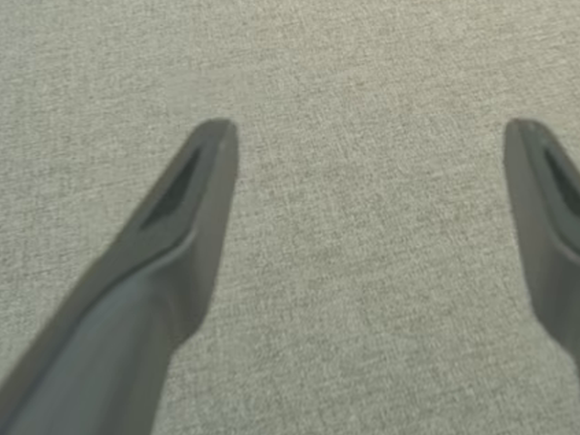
Q1. What depth does the camera see the point at (369, 266) at? Write numbers in words.
A1. twenty-one centimetres

Q2. Out of the point at (48, 235) and the point at (361, 420), which is closer in?
A2. the point at (361, 420)

Q3. Tell me how far into the scene the point at (303, 22) sits, measured from the camera. Write numbers in words.
A3. twenty-eight centimetres

